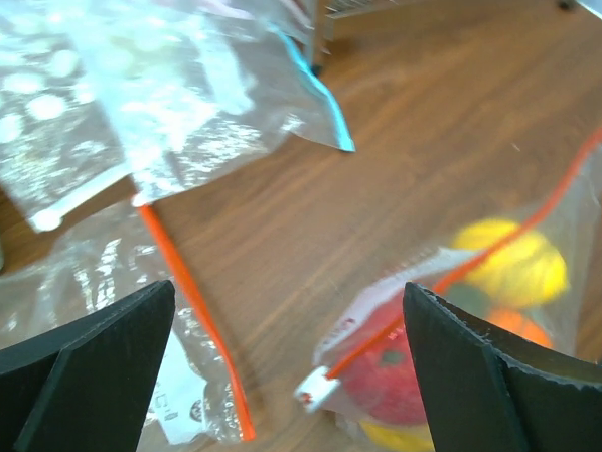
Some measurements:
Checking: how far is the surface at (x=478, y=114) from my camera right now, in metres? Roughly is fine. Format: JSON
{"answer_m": 0.48}

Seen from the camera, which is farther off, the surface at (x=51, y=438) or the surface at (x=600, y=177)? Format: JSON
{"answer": "surface at (x=600, y=177)"}

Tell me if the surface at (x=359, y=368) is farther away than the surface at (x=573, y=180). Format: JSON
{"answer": false}

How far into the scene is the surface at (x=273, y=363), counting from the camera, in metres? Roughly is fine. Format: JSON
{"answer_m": 0.36}

